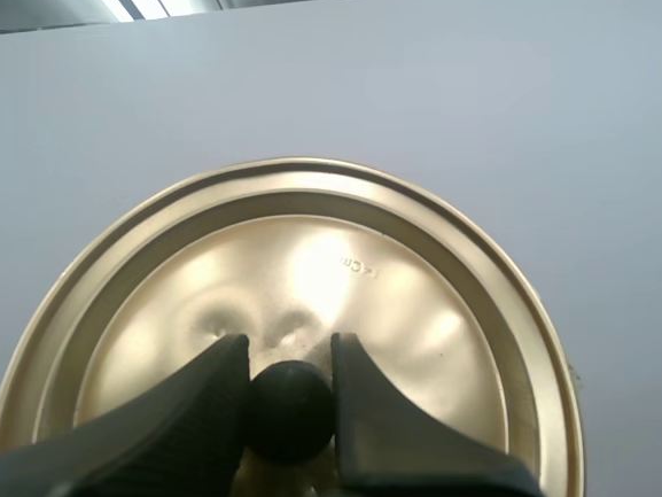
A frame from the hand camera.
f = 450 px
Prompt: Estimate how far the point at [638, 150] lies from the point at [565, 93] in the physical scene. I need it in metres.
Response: 0.077

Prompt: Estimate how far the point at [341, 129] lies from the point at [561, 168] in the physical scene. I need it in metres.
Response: 0.187

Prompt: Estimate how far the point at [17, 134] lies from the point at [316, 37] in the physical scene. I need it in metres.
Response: 0.293

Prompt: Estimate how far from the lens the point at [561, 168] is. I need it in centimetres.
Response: 36.2

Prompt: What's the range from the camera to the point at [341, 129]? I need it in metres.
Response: 0.384

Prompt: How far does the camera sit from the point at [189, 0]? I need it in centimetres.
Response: 218.3

